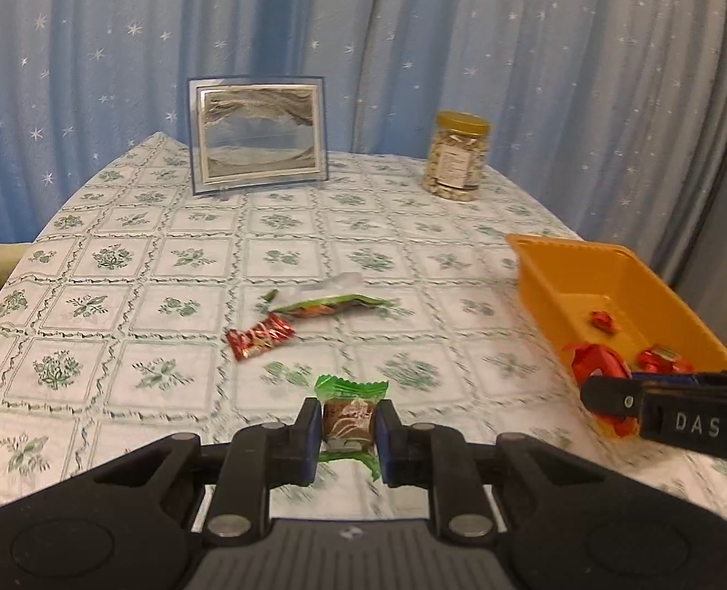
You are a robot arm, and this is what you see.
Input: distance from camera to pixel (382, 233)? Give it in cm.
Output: 54 cm
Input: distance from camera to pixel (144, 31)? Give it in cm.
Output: 63 cm
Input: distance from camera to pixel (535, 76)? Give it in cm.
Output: 89 cm
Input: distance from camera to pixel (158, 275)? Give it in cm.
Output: 40 cm
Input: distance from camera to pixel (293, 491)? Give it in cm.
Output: 24 cm
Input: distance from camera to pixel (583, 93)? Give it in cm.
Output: 89 cm
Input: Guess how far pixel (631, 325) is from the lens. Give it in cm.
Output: 45 cm
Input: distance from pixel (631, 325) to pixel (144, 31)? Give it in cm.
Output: 99 cm
